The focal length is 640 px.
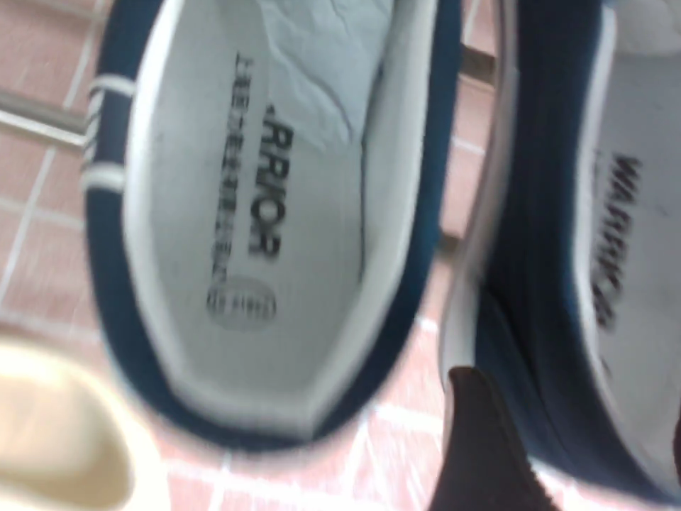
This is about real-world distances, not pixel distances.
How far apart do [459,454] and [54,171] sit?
0.208 m

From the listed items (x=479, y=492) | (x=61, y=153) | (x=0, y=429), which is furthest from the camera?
(x=61, y=153)

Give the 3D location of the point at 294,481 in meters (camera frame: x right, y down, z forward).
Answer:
(-0.018, 0.089, 0.252)

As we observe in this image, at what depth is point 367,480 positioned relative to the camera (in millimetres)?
258

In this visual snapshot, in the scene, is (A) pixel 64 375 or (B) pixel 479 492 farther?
(A) pixel 64 375

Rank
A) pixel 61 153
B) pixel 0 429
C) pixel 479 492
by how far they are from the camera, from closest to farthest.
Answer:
1. pixel 479 492
2. pixel 0 429
3. pixel 61 153

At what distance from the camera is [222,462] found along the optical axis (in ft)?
0.809

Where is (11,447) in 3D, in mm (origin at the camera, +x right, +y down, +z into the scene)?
(-111, 65, 215)

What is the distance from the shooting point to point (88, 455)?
21.8 cm

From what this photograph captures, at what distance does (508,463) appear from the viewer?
0.289 ft

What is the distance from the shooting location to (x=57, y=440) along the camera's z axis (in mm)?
218

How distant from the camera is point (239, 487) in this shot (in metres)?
0.247

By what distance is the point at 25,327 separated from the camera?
0.769 ft

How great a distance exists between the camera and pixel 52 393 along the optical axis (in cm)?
21.8

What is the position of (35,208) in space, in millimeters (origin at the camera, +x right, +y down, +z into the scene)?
(-114, -18, 241)

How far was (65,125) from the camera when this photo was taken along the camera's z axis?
24.8 cm

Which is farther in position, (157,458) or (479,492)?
(157,458)

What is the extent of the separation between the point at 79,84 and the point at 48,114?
17mm

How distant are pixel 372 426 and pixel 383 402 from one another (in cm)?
1.1

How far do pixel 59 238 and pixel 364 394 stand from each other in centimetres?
17.5

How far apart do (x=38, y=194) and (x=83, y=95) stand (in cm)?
4.2

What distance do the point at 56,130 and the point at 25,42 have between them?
37 millimetres
